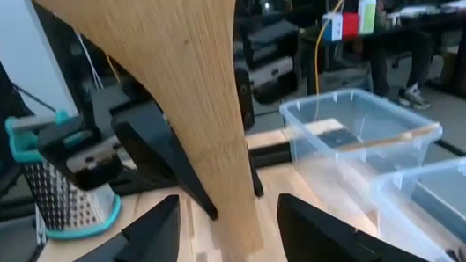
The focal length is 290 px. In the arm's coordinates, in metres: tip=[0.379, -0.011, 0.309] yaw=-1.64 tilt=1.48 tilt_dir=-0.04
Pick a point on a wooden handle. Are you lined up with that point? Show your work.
Wooden handle: at (164, 35)
Going straight down, the gripper lands at: (234, 205)
Gap right in the image ≈ -0.008 m
Gap up in the image ≈ -0.009 m (measured parallel to the ground, though from here the point appears above the landing spot)
Image right, in the arm's axes = (cos(yaw), sin(yaw)) = (cos(-1.64), sin(-1.64)) = (-0.069, -0.998)
Image up, in the arm's axes = (-sin(yaw), cos(yaw)) = (0.998, -0.069)
Move = gap right × image right + gap up × image up = -0.008 × (-0.069, -0.998) + (-0.009) × (0.998, -0.069) = (-0.008, 0.009) m
Target = tip + move = (0.379, -0.011) + (-0.008, 0.009) = (0.371, -0.002) m
Length of the move = √((-0.008)² + 0.009²) = 0.012 m
Lined up (within 0.02 m)? 0.012 < 0.02, so yes
